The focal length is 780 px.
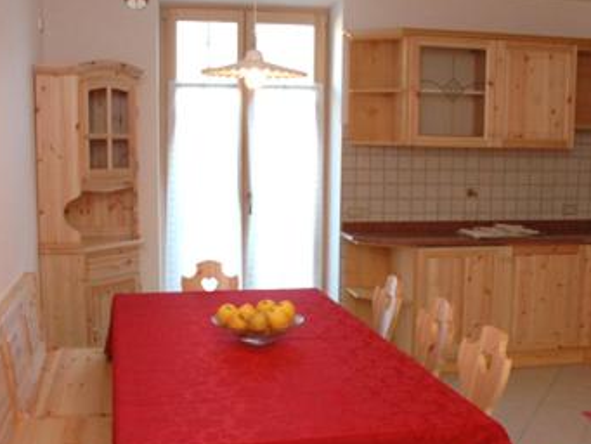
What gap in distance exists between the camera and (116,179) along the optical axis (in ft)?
15.7

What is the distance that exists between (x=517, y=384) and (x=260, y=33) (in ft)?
9.80

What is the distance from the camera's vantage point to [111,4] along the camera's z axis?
5138 mm

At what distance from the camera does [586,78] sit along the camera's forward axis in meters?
5.78

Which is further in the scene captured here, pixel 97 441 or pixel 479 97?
pixel 479 97

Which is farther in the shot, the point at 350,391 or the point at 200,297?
the point at 200,297

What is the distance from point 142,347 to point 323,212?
10.6ft

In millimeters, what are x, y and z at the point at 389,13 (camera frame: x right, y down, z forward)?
(644, -1433, 5437)

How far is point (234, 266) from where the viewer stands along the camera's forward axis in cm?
570

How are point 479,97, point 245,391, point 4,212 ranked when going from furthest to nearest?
point 479,97, point 4,212, point 245,391

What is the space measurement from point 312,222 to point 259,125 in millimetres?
807

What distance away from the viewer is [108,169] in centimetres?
472

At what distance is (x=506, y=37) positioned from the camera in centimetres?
523

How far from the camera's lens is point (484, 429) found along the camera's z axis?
206 centimetres

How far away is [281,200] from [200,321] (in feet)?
8.73

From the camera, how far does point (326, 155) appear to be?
5.82m

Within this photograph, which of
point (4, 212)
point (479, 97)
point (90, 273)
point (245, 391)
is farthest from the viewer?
point (479, 97)

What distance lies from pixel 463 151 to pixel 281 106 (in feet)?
4.41

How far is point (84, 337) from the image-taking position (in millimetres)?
4539

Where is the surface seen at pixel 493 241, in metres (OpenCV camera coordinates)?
(1.28, 0.13, 5.04)

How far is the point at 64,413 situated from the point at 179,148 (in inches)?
115

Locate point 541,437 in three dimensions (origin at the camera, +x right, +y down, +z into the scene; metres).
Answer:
(1.26, 1.10, 3.93)

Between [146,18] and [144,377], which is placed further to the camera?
[146,18]
